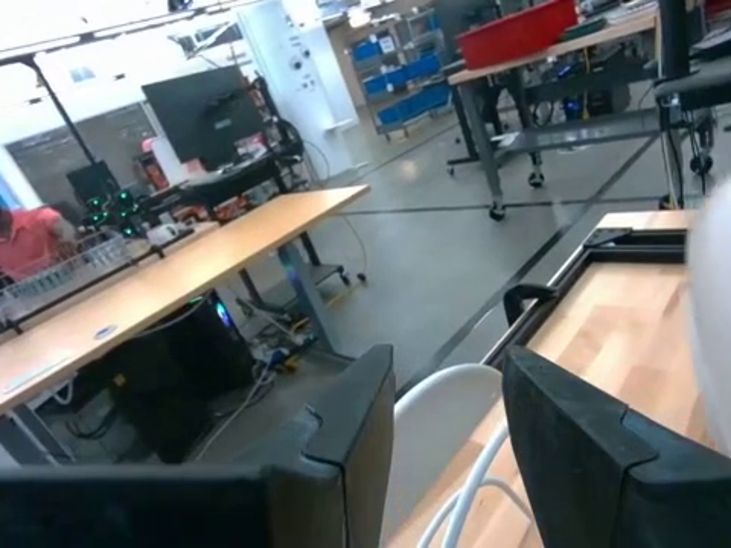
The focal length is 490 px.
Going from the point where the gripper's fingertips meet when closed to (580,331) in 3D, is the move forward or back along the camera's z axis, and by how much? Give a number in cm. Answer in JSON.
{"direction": "forward", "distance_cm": 50.6}

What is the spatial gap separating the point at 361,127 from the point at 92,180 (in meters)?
3.352

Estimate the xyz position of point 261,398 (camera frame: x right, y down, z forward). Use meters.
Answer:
(-0.506, 0.610, 2.461)

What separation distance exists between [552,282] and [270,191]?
2556 mm

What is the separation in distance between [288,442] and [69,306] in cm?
237.0

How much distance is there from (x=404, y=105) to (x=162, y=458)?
15.528 ft

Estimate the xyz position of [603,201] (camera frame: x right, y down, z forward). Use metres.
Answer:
(1.490, -0.453, 2.967)

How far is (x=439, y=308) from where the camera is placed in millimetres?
2577

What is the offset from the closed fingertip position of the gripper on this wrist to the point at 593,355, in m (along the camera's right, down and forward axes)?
(0.253, 0.077, 0.457)

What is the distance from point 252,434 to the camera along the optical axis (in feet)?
7.251

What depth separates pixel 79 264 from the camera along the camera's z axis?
235.8 centimetres

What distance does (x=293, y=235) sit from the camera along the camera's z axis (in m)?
1.939

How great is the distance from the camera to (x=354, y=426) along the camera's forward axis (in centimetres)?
6.8

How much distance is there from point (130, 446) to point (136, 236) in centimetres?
99.0

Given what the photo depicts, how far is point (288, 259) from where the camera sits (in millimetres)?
2285

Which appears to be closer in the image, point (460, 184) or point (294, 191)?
point (294, 191)

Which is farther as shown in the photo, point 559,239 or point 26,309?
point 559,239

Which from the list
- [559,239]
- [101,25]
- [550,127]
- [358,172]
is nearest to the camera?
[559,239]

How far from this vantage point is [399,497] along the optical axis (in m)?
0.239

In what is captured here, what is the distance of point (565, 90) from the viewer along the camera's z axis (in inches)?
125.90

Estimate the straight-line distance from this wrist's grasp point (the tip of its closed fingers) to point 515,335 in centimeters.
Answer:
56.4

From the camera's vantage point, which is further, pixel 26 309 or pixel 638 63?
pixel 638 63

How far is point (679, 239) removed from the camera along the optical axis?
0.691m

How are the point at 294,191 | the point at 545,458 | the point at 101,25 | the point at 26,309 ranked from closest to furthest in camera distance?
the point at 545,458
the point at 26,309
the point at 294,191
the point at 101,25

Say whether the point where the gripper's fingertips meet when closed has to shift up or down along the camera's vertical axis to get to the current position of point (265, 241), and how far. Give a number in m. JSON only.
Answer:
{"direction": "up", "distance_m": 0.146}

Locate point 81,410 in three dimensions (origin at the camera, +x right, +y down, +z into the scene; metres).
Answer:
(-1.067, 0.515, 1.933)

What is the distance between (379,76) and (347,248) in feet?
9.230
